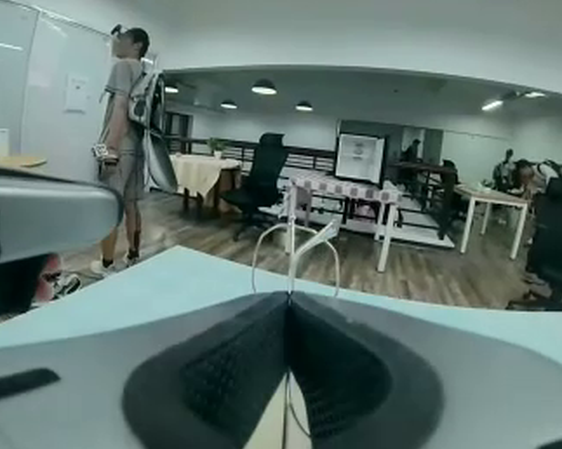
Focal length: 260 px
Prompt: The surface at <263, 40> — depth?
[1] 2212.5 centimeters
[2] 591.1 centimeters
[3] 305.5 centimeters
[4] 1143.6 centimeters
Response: 3

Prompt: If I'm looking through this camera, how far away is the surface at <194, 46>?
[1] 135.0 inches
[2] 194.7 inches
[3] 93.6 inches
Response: 1

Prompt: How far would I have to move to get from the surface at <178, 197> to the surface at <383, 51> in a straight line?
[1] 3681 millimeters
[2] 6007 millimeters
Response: 1

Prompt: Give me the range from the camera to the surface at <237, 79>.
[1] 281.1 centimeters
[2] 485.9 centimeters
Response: 2

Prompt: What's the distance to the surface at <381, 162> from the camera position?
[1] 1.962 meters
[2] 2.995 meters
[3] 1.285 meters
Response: 1

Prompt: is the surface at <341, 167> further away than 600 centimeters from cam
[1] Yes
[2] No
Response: 2

